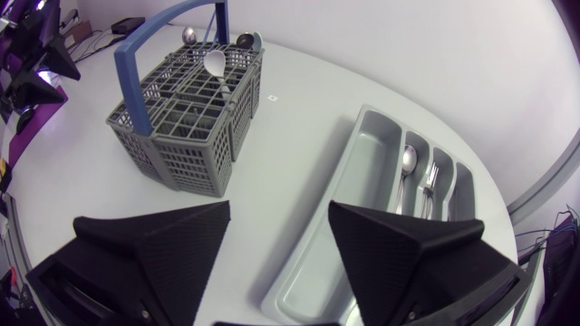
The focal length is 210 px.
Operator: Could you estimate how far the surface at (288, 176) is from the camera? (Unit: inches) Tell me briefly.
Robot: From the lens, the surface at (288, 176) is about 11.9 inches away.
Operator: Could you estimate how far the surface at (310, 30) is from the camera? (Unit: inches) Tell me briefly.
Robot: From the lens, the surface at (310, 30) is about 20.8 inches away.
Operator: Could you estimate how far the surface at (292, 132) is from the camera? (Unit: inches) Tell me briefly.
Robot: From the lens, the surface at (292, 132) is about 14.0 inches away.
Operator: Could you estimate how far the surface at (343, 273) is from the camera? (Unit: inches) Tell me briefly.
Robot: From the lens, the surface at (343, 273) is about 8.6 inches away.
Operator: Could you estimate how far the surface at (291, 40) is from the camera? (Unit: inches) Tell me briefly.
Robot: From the lens, the surface at (291, 40) is about 22.7 inches away.
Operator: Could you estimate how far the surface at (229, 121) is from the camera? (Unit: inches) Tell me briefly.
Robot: From the lens, the surface at (229, 121) is about 8.8 inches away.
